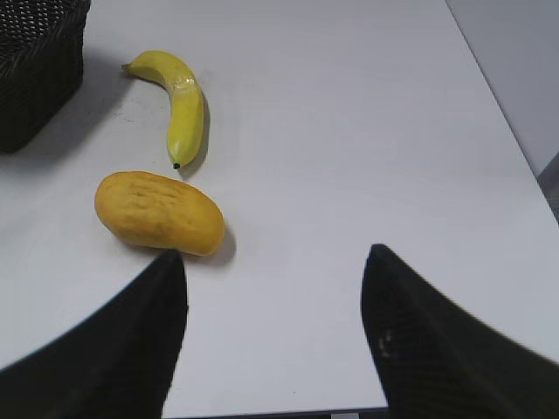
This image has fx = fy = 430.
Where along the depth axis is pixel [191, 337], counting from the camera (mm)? 321 millimetres.
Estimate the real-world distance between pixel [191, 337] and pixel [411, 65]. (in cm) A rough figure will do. 39 centimetres.
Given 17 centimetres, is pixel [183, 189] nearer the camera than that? No.
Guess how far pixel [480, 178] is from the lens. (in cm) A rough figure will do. 42 centimetres.
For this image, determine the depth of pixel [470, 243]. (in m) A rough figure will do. 0.37 metres.
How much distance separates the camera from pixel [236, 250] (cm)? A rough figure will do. 36 centimetres.
